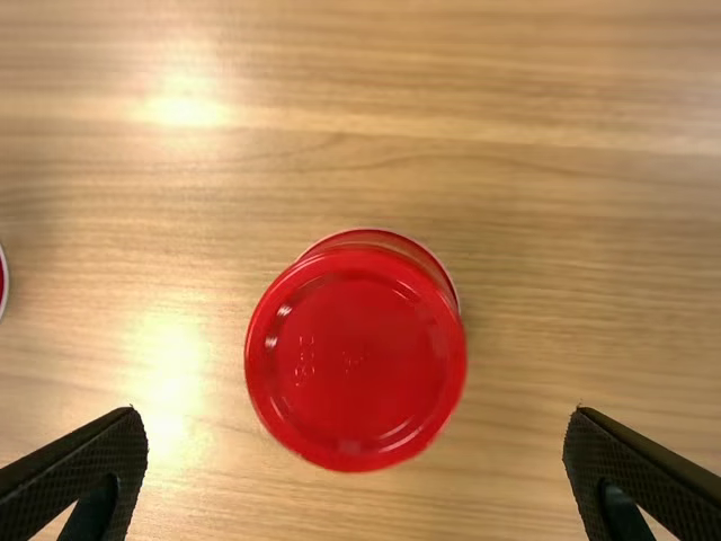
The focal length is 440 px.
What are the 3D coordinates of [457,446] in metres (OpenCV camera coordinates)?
(0.056, 0.093, 0.231)

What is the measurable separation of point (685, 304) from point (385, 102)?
18.9 centimetres

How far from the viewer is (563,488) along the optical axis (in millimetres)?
228

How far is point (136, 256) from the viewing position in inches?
9.49

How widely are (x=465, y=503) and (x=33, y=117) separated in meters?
0.320

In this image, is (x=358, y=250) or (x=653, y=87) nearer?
(x=358, y=250)

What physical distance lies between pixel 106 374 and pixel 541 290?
0.242 meters

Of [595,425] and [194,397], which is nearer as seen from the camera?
[595,425]

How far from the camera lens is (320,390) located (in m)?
0.122

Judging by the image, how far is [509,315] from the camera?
0.230 meters

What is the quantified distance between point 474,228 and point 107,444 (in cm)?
19.4

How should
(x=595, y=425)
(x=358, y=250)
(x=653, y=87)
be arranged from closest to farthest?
(x=595, y=425) < (x=358, y=250) < (x=653, y=87)

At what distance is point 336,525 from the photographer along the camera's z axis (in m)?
0.235

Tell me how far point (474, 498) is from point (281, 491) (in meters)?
0.104

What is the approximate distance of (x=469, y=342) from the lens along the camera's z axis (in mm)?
231

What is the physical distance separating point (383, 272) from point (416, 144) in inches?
5.30

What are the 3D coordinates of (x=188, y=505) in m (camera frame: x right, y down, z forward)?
(-0.091, 0.129, 0.239)

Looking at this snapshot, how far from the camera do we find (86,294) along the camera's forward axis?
0.796 feet

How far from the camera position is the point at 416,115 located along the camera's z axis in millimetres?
232

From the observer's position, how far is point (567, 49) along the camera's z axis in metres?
0.228

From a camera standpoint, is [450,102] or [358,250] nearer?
[358,250]

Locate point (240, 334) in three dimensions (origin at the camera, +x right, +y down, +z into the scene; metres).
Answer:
(-0.061, 0.034, 0.238)

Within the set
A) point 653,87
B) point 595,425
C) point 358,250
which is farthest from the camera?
point 653,87
